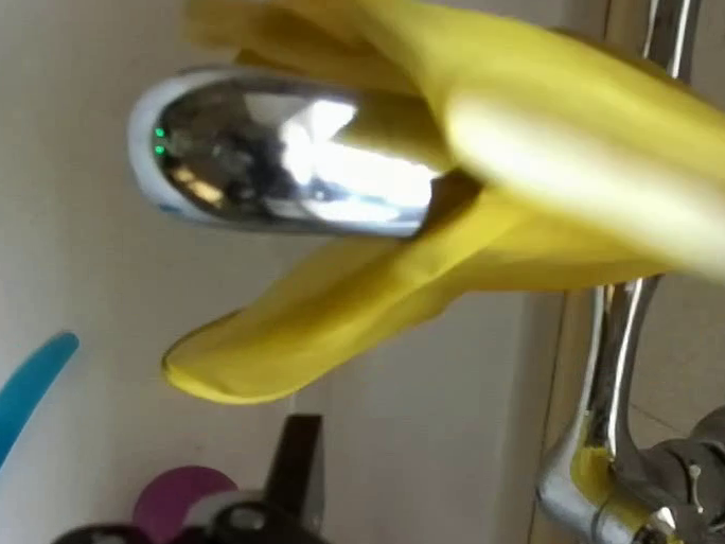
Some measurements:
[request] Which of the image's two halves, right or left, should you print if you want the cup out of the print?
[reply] right
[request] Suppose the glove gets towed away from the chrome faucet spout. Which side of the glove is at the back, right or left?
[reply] left
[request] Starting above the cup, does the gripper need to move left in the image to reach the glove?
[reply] no
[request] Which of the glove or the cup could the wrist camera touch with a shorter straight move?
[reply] the glove
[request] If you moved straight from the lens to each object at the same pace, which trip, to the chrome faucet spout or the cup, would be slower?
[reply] the cup
